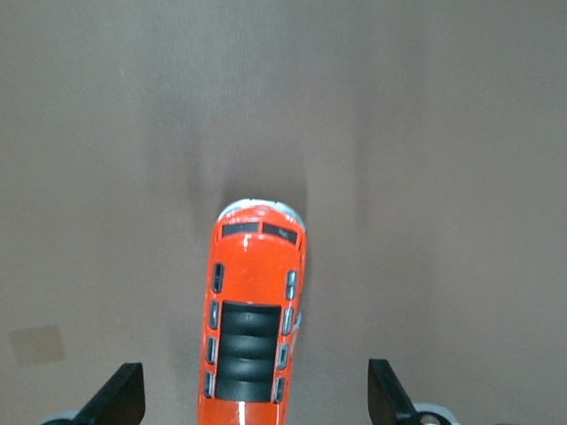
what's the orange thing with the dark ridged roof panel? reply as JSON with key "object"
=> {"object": "toy bus"}
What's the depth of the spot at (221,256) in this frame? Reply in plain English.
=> In this image, the depth of the spot at (221,256) is roughly 0.171 meters.
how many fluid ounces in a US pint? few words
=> 16 fluid ounces
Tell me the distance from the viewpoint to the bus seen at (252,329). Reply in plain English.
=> The bus seen at (252,329) appears at a camera distance of 0.170 meters.
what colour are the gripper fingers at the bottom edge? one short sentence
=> The gripper fingers are black.
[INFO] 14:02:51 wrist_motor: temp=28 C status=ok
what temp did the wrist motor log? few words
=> 28 C
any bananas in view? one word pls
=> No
